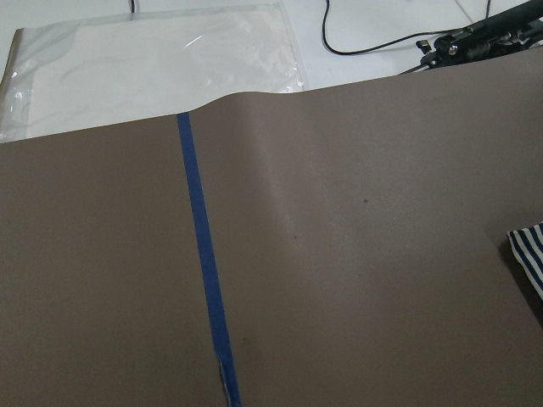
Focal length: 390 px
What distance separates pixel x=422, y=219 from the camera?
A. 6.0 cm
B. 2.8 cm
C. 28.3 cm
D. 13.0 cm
C
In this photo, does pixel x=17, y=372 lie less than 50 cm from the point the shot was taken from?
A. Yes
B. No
A
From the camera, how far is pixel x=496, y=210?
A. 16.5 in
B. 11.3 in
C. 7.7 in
B
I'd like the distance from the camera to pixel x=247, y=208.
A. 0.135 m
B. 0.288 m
B
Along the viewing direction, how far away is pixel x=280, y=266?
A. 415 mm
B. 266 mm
B
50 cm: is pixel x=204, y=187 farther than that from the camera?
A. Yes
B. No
B
